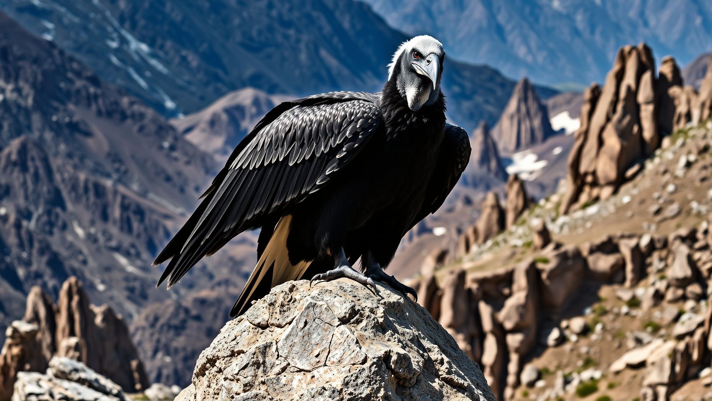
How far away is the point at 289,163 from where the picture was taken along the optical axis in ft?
31.6

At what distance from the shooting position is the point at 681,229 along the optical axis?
5312 centimetres

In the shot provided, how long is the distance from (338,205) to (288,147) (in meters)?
0.96

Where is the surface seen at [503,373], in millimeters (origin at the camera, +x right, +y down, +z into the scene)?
(9003, 10532, 53500)

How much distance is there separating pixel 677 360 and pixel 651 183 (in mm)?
23630

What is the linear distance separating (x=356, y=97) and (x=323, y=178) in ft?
3.51

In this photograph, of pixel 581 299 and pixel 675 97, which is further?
pixel 675 97

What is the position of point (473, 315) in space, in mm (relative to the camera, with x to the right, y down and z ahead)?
(7345, 7214, 55000)

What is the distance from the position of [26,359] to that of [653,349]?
3221 centimetres

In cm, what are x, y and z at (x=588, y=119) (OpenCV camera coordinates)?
(1859, -650, 7019)

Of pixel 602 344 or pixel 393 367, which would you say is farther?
pixel 602 344

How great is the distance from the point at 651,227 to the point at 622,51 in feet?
63.9

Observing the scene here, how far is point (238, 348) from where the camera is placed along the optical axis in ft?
27.1

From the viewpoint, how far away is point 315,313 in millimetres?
7938

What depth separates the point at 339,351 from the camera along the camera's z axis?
764cm

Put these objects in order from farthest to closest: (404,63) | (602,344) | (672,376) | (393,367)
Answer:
(602,344)
(672,376)
(404,63)
(393,367)

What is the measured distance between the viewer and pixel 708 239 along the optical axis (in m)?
50.6

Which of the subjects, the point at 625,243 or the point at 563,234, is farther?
the point at 563,234

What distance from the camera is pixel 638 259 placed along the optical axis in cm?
5250

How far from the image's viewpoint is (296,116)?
32.1 ft

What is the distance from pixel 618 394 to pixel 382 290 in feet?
124

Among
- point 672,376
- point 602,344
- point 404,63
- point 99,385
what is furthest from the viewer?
point 602,344

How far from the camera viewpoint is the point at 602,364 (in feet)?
155
